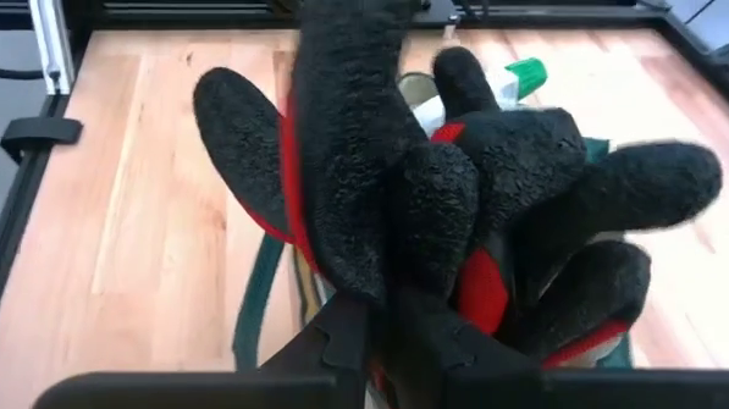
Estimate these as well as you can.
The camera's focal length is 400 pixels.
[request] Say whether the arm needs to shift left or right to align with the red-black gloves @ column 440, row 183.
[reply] Right.
